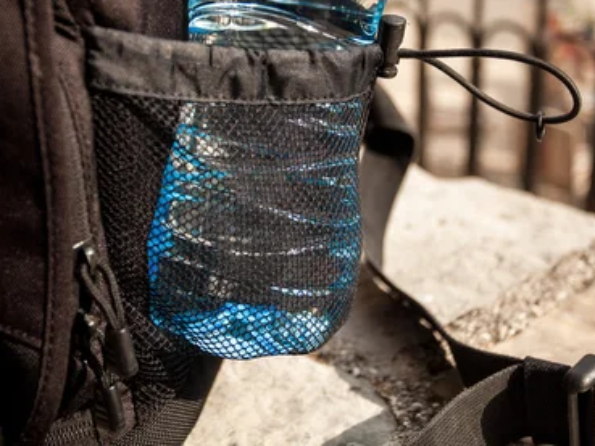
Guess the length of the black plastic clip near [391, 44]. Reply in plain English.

At full length, the black plastic clip near [391, 44] measures close to 2.5 centimeters.

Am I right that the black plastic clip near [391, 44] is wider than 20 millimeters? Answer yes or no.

No.

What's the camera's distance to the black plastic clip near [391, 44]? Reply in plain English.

The estimated depth of the black plastic clip near [391, 44] from the camera is 52.4 centimeters.

